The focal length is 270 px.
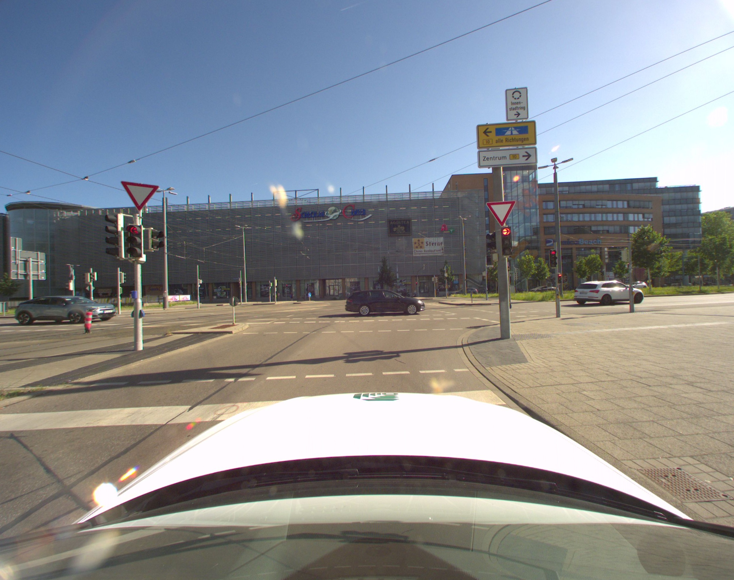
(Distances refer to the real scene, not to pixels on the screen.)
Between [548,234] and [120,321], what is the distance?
3067 inches

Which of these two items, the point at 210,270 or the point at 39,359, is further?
the point at 210,270

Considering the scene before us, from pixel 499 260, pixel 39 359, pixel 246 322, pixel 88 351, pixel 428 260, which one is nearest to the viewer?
pixel 39 359

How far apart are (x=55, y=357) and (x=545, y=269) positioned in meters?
64.4

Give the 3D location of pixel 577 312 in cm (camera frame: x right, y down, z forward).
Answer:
(1106, 128, 1478)

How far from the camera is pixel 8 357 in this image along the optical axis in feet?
21.4

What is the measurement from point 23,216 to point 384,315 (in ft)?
330

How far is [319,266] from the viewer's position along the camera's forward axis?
208 feet

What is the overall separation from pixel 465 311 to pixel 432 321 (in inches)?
211

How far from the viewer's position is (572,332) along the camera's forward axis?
823 cm

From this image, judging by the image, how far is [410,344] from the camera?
7.67 metres

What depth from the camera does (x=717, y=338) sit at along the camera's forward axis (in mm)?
6350

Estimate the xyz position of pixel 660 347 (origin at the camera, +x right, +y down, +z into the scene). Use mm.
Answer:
(6079, 1235, 5792)

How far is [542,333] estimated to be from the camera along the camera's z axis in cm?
826

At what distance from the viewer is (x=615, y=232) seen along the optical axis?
67.4 m

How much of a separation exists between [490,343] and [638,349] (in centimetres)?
291

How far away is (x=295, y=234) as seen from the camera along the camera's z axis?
66529 mm

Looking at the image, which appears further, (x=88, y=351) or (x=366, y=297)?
(x=366, y=297)

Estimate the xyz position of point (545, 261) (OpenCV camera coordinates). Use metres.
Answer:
(34.98, -5.41, 55.43)

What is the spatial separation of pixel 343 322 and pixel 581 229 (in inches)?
3028

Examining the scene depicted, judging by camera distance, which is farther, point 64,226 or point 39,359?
point 64,226

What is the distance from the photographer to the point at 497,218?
7.99m

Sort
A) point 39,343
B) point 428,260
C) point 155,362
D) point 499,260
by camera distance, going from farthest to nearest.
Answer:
point 428,260, point 499,260, point 39,343, point 155,362
